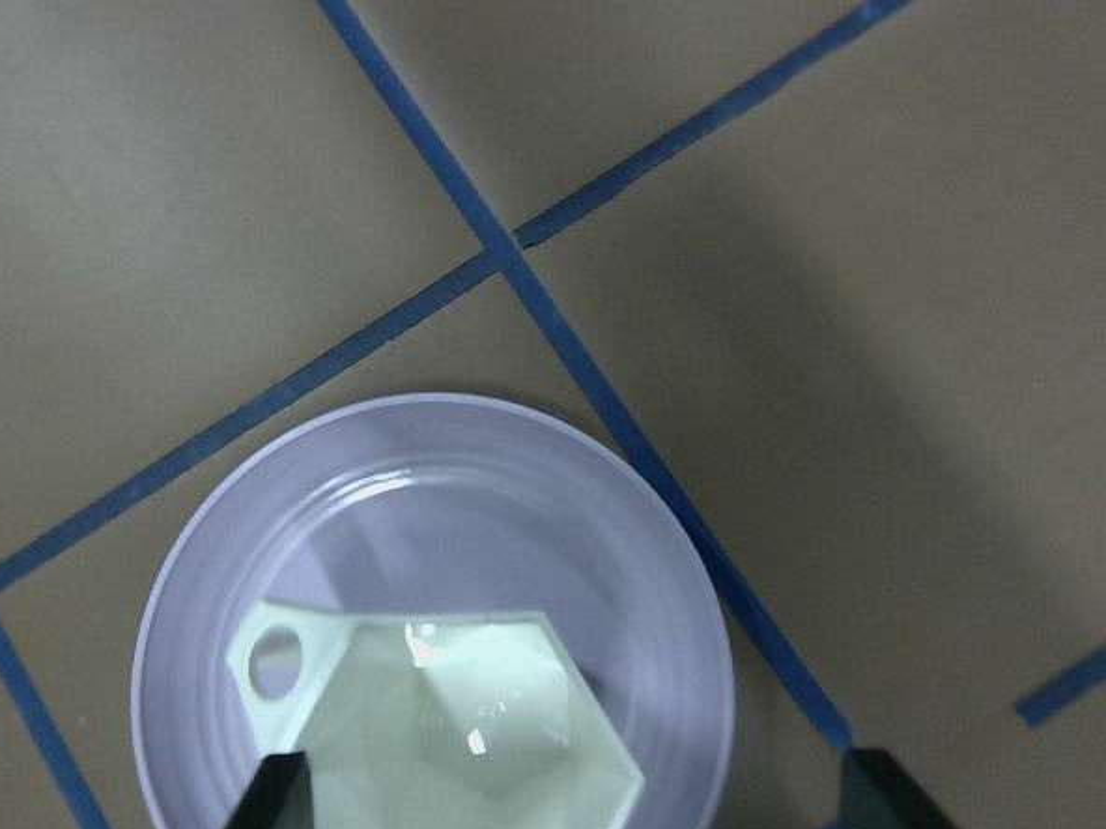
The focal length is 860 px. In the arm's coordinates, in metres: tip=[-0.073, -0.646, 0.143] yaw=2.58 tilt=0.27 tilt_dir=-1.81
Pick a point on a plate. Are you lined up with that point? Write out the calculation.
Plate: at (402, 503)
Going straight down, the gripper lands at: (586, 679)
Gap right in the image ≈ -0.064 m
Gap up in the image ≈ 0.062 m
Image right, in the arm's axes = (cos(yaw), sin(yaw)) = (cos(2.58), sin(2.58)) = (-0.846, 0.533)
Image up, in the arm's axes = (-sin(yaw), cos(yaw)) = (-0.533, -0.846)
Move = gap right * image right + gap up * image up = -0.064 * (-0.846, 0.533) + 0.062 * (-0.533, -0.846) = (0.021, -0.087) m
New position = tip + move = (-0.073, -0.646) + (0.021, -0.087) = (-0.052, -0.733) m
Distance to move = sqrt(0.021^2 + (-0.087)^2) = 0.089 m
Lined up (within 0.02 m)? 0.089 >= 0.02, so no
